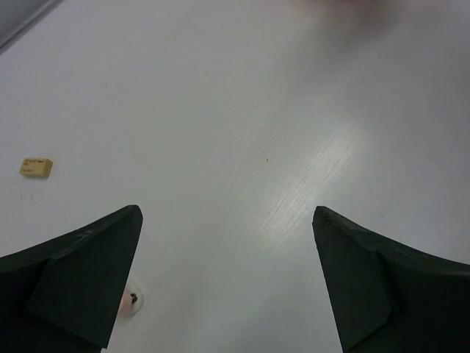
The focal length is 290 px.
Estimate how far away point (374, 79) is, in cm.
35.3
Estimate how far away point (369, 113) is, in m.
0.34
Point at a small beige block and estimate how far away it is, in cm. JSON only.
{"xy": [33, 167], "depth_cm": 35.6}
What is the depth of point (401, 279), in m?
0.07
